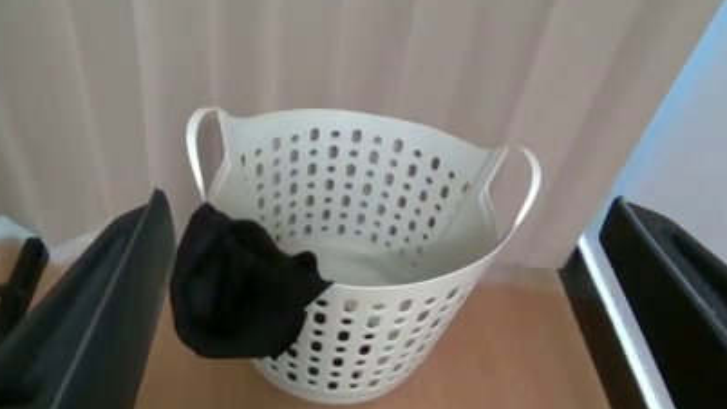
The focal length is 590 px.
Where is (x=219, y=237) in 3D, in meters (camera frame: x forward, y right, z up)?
(0.677, -0.167, -0.040)

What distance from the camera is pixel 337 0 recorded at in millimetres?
809

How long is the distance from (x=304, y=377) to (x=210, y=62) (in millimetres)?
480

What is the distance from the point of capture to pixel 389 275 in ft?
3.500

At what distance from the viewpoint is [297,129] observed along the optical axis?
3.084ft

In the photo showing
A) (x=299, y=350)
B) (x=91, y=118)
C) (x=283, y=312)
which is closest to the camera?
(x=283, y=312)

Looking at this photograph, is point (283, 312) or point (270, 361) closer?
point (283, 312)

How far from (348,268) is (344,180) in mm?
171

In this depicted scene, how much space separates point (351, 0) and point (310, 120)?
20.3 centimetres

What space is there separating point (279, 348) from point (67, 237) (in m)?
0.583

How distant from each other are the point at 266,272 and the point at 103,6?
428 millimetres

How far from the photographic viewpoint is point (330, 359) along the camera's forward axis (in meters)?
0.785

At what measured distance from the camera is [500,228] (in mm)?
894

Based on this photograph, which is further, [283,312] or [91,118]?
[91,118]

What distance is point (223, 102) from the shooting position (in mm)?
917

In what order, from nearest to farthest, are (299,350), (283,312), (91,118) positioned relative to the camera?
(283,312) → (299,350) → (91,118)

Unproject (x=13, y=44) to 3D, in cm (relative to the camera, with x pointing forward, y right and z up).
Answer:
(80.4, -48.1, 22.0)

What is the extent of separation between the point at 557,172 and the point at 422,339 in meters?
0.408

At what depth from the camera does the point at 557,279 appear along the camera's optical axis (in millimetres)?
1195

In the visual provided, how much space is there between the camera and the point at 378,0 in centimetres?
81.4

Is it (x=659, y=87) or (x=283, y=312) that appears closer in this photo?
(x=283, y=312)

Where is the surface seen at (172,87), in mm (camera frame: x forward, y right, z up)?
(863, -279, 170)

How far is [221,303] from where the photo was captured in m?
0.680
